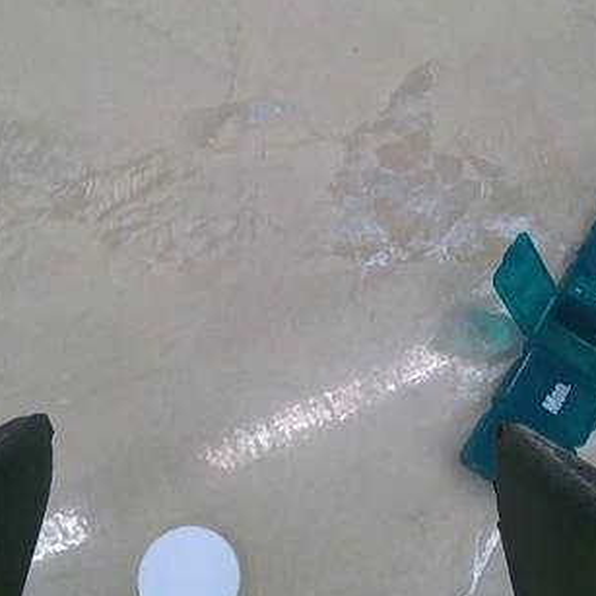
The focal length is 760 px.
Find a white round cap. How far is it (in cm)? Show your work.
Position in the image: (189, 569)
Edges: (138, 579), (239, 579)
Size in pixels = 239 - 138 = 101 px
Actual size: about 3.9 cm
Distance from the camera = focal length * actual size / size in pixels = 760 * 3.9 / 101 = 29.3 cm
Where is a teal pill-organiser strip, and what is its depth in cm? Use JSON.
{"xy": [581, 325], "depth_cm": 32.6}
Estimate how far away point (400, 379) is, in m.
0.331
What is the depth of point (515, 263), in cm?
30.3
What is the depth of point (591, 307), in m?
0.326
